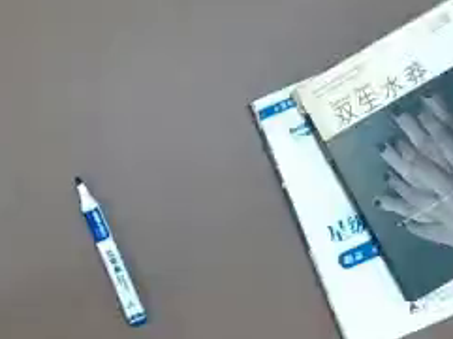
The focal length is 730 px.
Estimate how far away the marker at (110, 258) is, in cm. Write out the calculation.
True size ≈ 13.6 cm
Endpoints: (76, 177), (139, 324)
Size in pixels = √((139 − 76)² + (324 − 177)²) = 160 px
Distance = focal length × true size ÷ size in pixels = 730 × 13.6 ÷ 160 = 62.0 cm
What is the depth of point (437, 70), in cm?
60.3
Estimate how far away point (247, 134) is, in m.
0.63
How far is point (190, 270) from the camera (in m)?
0.64
